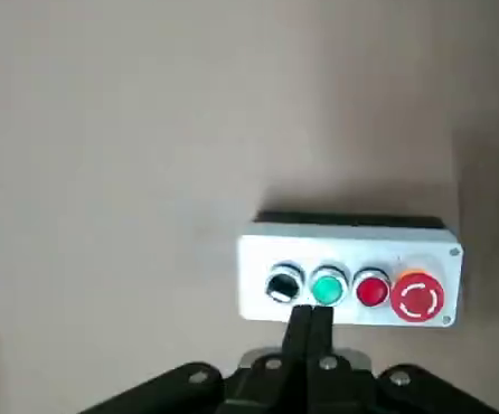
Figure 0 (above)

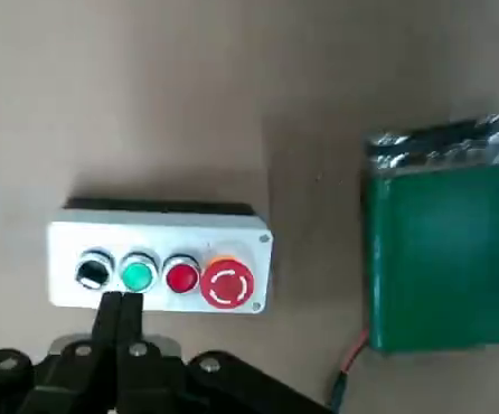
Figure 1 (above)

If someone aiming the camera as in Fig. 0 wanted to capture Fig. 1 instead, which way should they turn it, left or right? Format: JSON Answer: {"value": "right"}
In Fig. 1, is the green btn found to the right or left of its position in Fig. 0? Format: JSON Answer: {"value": "left"}
